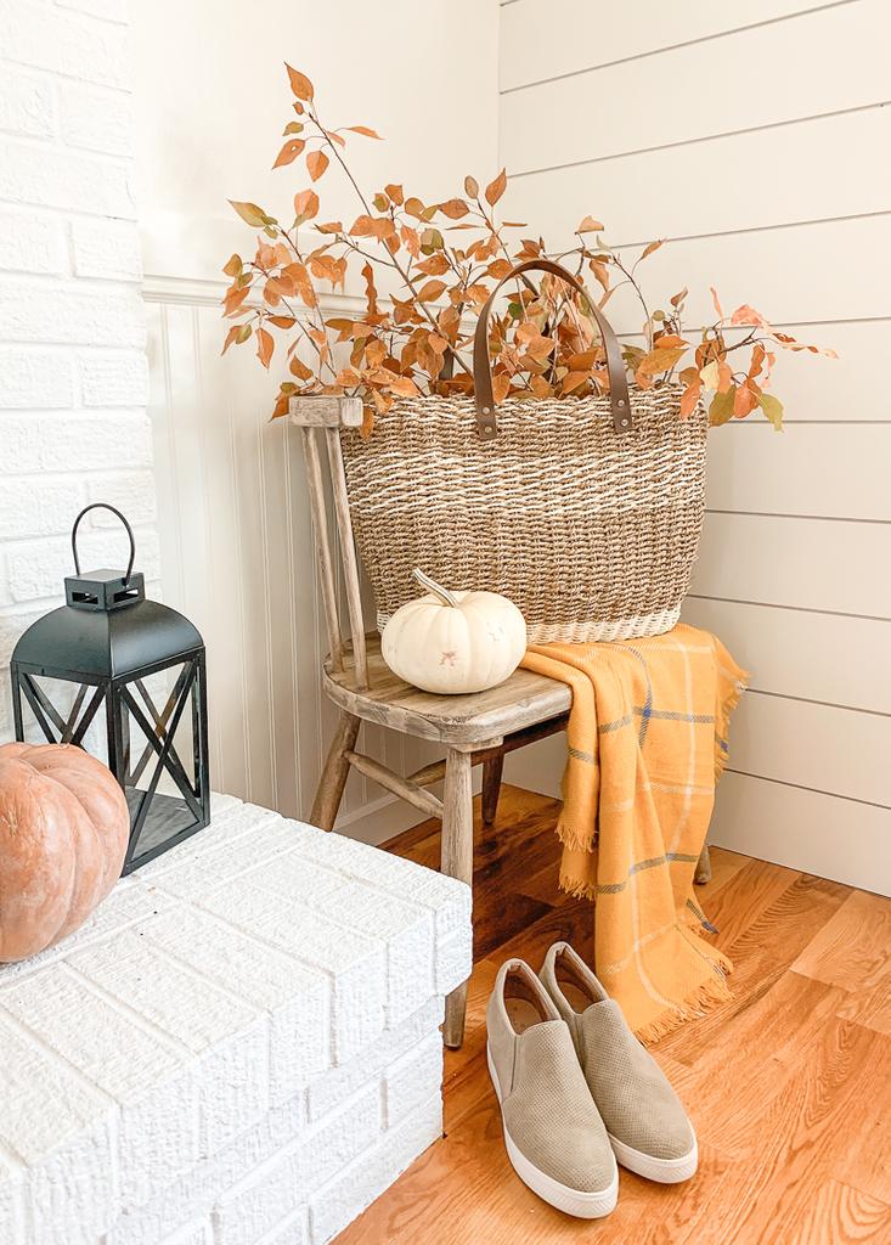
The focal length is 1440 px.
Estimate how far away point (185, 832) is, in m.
1.46
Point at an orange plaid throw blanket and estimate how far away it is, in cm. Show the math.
Location: (646, 811)
Edges: (638, 642), (653, 1038)
Span in the image = √((653 - 638)² + (1038 - 642)²) = 396 px
Real span ≈ 45.3 cm
Depth = focal length × real span / span in the image = 1440 × 45.3 / 396 = 164.7 cm
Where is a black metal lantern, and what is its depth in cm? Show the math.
Location: (127, 688)
Edges: (74, 519), (181, 838)
Span in the image = √((181 - 74)² + (838 - 519)²) = 336 px
Real span ≈ 33.2 cm
Depth = focal length × real span / span in the image = 1440 × 33.2 / 336 = 142.3 cm
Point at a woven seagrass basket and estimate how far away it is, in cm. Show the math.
Location: (536, 500)
Edges: (350, 484), (700, 514)
Span in the image = √((700 - 350)² + (514 - 484)²) = 351 px
Real span ≈ 40.6 cm
Depth = focal length × real span / span in the image = 1440 × 40.6 / 351 = 166.6 cm
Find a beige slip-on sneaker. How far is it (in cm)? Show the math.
Location: (545, 1099)
Edges: (503, 965), (585, 1216)
Span in the image = √((585 - 503)² + (1216 - 965)²) = 264 px
Real span ≈ 25.8 cm
Depth = focal length × real span / span in the image = 1440 × 25.8 / 264 = 140.7 cm
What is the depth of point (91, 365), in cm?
149.7
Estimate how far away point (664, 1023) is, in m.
1.60
